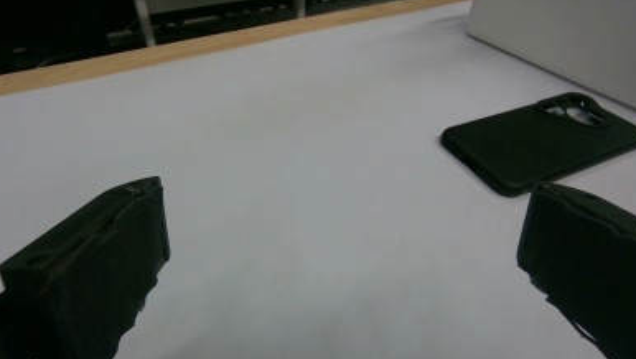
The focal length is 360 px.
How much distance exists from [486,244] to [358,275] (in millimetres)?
84

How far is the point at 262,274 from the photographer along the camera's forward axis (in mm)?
198

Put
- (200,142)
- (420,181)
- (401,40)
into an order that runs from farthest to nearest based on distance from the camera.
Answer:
(401,40) > (200,142) > (420,181)

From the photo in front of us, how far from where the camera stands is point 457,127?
0.294m

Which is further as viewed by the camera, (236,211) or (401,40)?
(401,40)

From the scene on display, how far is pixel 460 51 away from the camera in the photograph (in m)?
0.424

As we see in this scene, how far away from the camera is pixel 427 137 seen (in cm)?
29.9

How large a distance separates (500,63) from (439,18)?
0.141 metres

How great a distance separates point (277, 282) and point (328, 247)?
0.037 metres

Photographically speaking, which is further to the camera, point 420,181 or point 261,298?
point 420,181

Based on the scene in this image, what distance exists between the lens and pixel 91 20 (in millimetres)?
1387

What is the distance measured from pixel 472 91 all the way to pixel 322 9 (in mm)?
2200

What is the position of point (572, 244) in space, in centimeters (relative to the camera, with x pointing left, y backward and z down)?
(-5.5, -7.8, 1.4)

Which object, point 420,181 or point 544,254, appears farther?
point 420,181

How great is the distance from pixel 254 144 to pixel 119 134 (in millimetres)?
109

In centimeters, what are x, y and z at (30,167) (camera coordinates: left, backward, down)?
(20.6, -25.0, -0.9)

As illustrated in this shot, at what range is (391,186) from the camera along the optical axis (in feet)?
0.831

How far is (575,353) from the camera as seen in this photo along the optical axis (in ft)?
0.575

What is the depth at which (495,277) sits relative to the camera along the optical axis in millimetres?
203

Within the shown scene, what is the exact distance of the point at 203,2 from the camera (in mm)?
1597

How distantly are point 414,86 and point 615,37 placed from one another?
7.12 inches

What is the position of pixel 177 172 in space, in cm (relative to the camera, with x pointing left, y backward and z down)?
(10.1, -25.4, -0.5)

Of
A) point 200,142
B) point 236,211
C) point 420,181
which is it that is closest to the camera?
point 236,211
